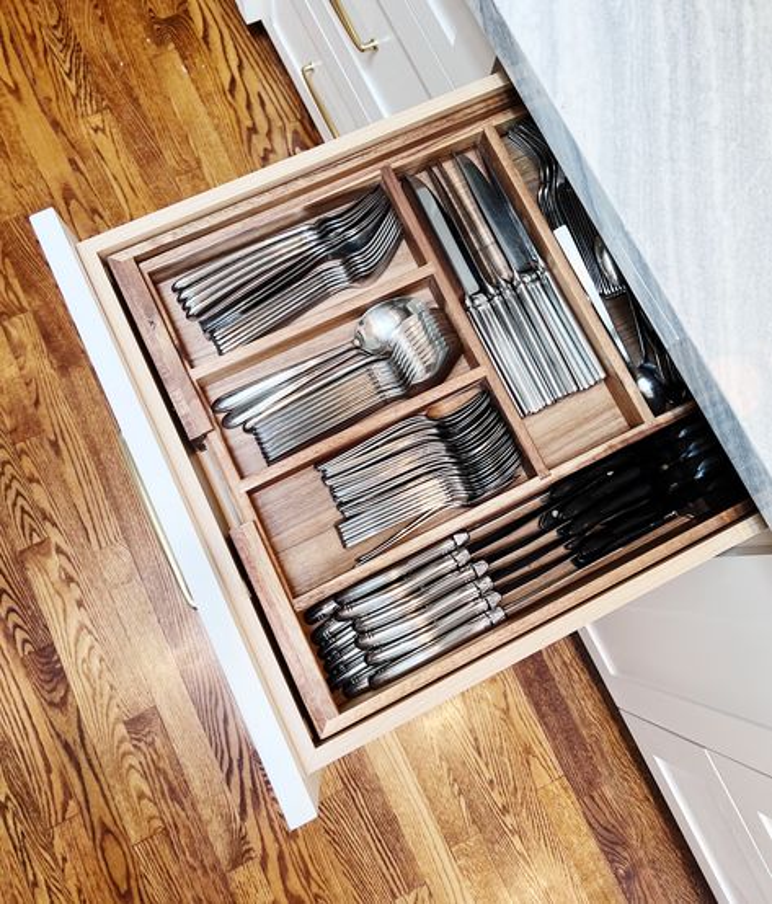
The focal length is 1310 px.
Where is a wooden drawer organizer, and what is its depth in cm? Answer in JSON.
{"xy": [296, 490], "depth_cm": 115.3}
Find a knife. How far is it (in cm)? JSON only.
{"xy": [480, 302], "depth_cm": 112.7}
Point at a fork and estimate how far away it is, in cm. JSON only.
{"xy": [310, 288], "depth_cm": 114.5}
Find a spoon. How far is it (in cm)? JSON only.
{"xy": [323, 363], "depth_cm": 113.6}
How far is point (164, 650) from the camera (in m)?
1.629
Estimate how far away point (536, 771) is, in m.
1.665
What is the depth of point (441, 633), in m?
1.069
